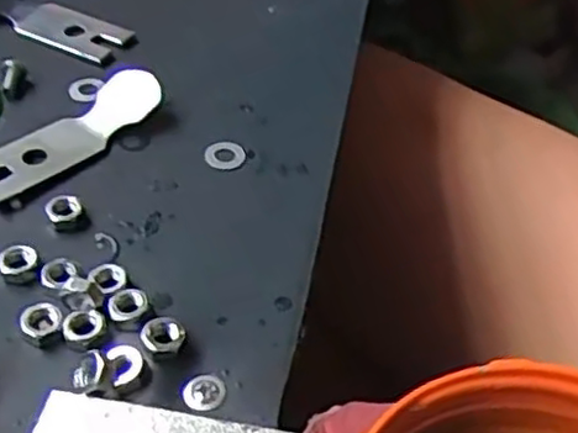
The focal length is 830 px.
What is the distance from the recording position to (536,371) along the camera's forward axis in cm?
13.7

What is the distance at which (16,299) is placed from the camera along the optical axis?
0.207 meters

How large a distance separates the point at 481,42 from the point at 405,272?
799mm

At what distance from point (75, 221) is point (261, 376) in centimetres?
6.9

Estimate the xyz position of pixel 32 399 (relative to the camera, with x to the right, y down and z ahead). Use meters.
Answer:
(-0.058, 0.042, 0.187)

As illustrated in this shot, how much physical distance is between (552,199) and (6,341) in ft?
0.907

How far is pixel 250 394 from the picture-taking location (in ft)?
0.627

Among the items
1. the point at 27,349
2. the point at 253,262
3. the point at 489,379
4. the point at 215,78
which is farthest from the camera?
the point at 215,78

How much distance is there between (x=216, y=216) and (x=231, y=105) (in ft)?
0.165

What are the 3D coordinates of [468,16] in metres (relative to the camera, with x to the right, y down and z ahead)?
(0.219, -0.244, 1.026)

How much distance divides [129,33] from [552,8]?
997mm

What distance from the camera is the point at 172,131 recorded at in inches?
10.07

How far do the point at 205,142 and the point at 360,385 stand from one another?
0.518 ft

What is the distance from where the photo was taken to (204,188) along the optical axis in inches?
9.45

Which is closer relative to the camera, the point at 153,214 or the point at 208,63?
the point at 153,214

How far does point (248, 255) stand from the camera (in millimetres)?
222

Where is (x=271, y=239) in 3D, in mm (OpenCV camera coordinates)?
(-5, 6, 226)

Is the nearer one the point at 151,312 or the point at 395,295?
the point at 151,312

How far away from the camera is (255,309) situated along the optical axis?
0.209m

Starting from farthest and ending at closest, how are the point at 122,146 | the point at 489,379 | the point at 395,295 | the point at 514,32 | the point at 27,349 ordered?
the point at 514,32 > the point at 395,295 > the point at 122,146 > the point at 27,349 > the point at 489,379

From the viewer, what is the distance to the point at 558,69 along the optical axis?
3.915ft

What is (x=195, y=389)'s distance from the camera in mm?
191

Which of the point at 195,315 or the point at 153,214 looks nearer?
the point at 195,315
